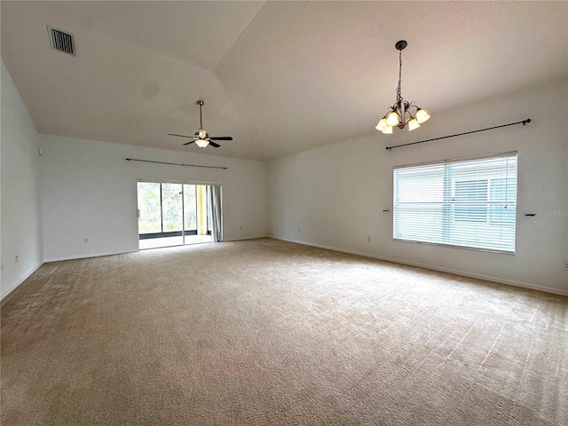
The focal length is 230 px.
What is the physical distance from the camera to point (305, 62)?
3688mm

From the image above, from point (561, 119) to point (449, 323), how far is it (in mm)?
3354

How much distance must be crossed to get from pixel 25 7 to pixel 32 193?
10.7 feet

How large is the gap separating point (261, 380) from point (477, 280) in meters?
4.03

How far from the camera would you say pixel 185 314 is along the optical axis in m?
2.71

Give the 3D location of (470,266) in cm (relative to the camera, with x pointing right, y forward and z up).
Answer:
(326, 406, -94)

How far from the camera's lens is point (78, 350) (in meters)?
2.04

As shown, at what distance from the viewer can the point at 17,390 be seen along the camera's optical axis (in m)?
1.58

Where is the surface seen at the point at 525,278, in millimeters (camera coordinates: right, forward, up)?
(3685, 3541, -994)

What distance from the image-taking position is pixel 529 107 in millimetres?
3492

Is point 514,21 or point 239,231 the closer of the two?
point 514,21

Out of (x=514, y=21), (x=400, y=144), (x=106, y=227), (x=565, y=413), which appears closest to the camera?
(x=565, y=413)

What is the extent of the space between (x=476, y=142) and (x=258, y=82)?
3960 millimetres

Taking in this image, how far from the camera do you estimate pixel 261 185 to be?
349 inches

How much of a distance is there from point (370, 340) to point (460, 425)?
2.85 feet

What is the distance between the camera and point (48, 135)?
17.3ft

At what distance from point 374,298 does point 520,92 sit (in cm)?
386

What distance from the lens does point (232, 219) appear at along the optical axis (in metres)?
8.22

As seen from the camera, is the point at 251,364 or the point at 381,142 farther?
the point at 381,142

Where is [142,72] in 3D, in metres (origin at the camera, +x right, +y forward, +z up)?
(-2.41, 3.95, 2.39)

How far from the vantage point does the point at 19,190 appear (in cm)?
384

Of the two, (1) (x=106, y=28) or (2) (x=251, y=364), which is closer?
(2) (x=251, y=364)

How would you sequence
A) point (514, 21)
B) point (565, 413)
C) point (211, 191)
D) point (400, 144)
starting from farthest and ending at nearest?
point (211, 191)
point (400, 144)
point (514, 21)
point (565, 413)
